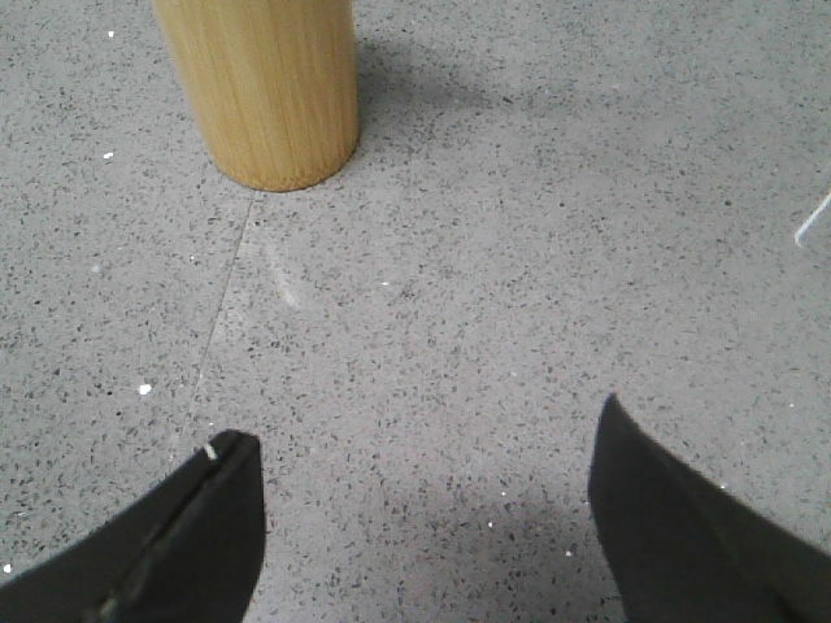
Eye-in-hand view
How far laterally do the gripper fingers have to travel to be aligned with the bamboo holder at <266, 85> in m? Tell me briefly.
For the bamboo holder at <266, 85>: 0.063m to the left.
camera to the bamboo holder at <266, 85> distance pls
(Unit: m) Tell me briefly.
Maybe 0.262m.
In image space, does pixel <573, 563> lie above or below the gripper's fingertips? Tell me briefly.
In the image, pixel <573, 563> is below the gripper's fingertips.
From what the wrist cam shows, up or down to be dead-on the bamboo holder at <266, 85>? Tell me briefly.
Should be up.
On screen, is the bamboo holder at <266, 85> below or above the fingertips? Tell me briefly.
In the image, the bamboo holder at <266, 85> is above the fingertips.
